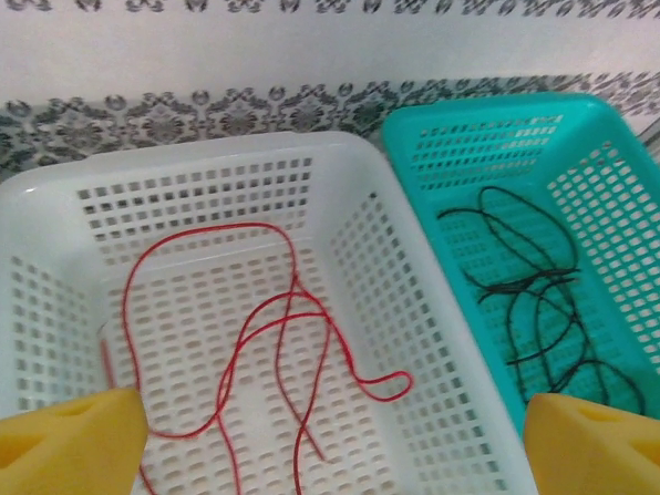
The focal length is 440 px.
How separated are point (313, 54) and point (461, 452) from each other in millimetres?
298

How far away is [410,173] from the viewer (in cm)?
33.2

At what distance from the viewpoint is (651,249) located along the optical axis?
40.2 centimetres

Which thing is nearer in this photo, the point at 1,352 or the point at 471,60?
the point at 1,352

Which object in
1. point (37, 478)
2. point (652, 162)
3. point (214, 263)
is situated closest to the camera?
point (37, 478)

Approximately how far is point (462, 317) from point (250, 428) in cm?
17.1

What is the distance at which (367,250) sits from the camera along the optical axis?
34.2 cm

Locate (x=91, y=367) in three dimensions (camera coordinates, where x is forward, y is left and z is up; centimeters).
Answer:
(29.8, 16.5, -8.3)

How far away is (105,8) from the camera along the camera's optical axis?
0.832 feet

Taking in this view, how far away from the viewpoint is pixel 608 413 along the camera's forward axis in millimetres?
79

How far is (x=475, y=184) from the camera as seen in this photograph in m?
0.465

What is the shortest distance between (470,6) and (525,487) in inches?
13.08

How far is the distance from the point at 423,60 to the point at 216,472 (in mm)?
357

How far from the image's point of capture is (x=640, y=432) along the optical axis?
0.072 meters

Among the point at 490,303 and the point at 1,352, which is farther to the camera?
the point at 490,303

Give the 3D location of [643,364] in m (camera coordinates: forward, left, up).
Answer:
(0.411, -0.302, -0.113)

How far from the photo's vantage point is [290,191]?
0.352 meters

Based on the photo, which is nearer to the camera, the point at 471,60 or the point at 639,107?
the point at 471,60

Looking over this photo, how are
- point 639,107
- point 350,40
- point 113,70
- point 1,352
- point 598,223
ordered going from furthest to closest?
1. point 639,107
2. point 598,223
3. point 350,40
4. point 113,70
5. point 1,352

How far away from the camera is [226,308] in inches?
13.86

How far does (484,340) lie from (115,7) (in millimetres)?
302

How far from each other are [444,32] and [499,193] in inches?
7.79

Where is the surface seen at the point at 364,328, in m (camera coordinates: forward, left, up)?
(0.351, -0.028, -0.065)
